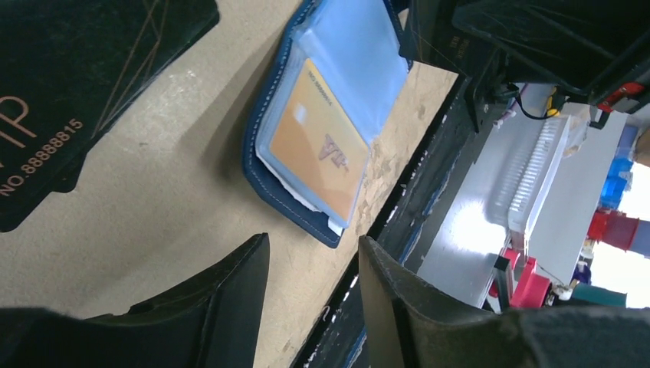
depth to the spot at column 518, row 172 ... 656mm
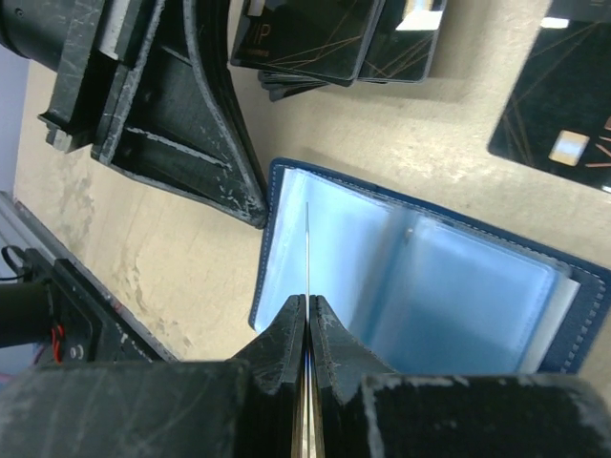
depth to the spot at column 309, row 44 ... 193mm
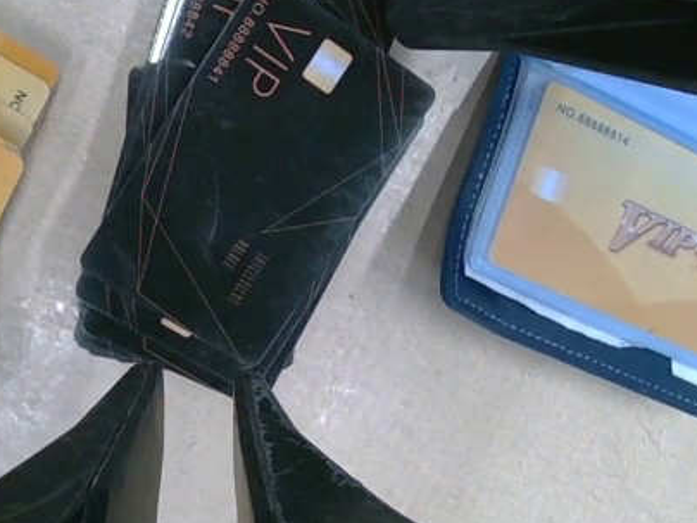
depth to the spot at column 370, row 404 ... 236mm
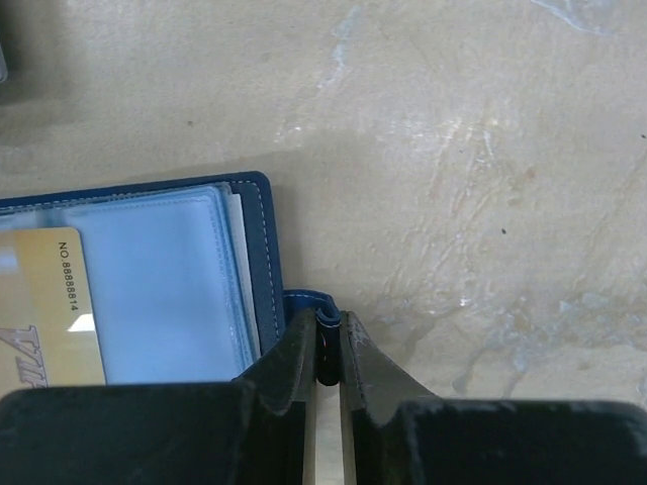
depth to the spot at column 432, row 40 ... 152mm
